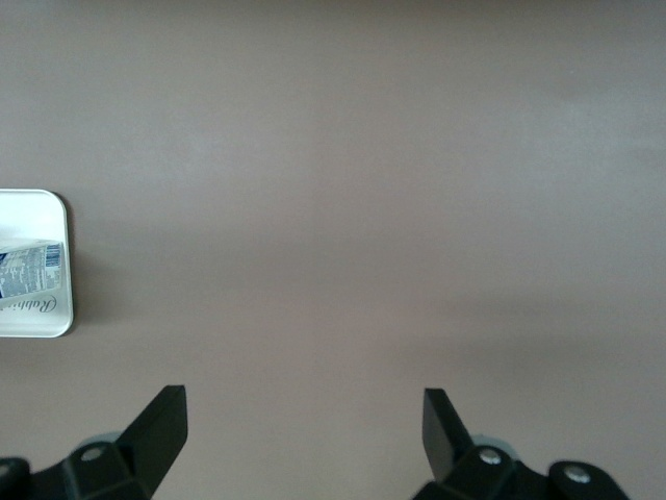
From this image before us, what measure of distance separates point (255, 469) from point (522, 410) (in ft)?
1.393

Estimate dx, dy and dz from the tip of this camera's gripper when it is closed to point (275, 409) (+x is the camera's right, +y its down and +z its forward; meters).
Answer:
(-0.082, 0.184, 0.454)

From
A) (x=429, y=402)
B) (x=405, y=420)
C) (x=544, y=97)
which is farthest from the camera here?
(x=405, y=420)

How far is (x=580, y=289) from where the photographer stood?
1.921 ft

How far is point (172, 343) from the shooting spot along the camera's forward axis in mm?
608

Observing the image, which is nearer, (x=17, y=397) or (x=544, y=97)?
(x=544, y=97)

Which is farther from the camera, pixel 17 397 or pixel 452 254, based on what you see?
pixel 17 397

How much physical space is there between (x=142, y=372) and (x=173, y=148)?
342mm

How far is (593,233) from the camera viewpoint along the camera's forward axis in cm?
57.5

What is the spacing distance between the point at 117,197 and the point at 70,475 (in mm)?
562

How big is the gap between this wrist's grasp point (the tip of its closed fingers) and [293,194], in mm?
440

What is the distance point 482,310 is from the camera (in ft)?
1.944

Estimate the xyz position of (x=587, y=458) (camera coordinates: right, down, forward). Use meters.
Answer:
(0.389, 0.320, 0.617)

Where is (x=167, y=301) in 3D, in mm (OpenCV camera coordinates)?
(-252, 75, 601)

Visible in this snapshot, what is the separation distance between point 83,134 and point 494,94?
584 mm

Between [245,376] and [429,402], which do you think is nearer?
[429,402]

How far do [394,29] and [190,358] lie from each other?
22.00 inches

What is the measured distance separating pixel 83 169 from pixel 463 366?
2.064 ft

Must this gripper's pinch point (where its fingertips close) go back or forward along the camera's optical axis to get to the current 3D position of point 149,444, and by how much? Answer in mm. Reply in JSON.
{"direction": "back", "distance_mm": 44}

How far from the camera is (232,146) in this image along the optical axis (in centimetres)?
57.0

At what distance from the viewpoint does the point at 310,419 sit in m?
0.619

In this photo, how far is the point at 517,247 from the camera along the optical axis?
580 mm

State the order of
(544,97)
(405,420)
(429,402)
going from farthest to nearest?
(405,420)
(544,97)
(429,402)

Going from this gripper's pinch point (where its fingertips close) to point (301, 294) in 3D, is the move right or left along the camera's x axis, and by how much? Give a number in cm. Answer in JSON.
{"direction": "left", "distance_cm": 4.0}

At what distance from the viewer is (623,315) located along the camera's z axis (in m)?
0.589

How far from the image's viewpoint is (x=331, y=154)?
22.40 inches

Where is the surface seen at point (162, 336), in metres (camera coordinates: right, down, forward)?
(-0.262, 0.129, 0.607)
